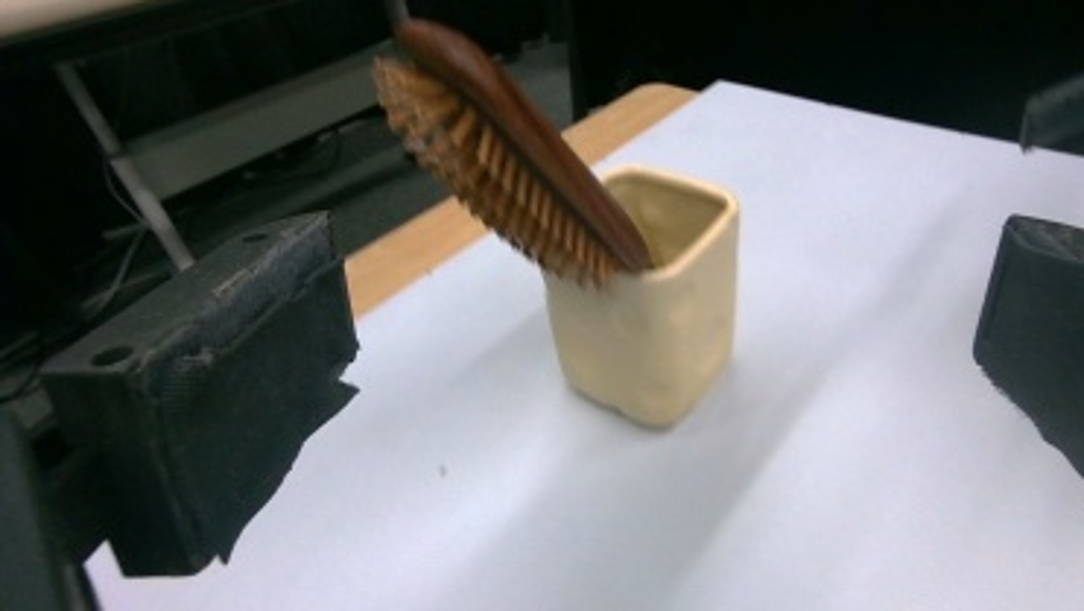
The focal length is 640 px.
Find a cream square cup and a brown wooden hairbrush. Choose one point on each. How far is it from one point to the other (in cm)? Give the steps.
Cream square cup: pixel (650, 299), depth ≈ 27.9 cm
Brown wooden hairbrush: pixel (501, 153), depth ≈ 22.2 cm
Difference across the image ≈ 7.7 cm
Depth difference = 27.9 - 22.2 = 5.7 cm
Distance = √(difference across the image² + depth difference²) = √(7.7² + 5.7²) = 9.6 cm
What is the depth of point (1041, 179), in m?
0.499
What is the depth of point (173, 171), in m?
1.468
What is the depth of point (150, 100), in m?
1.520
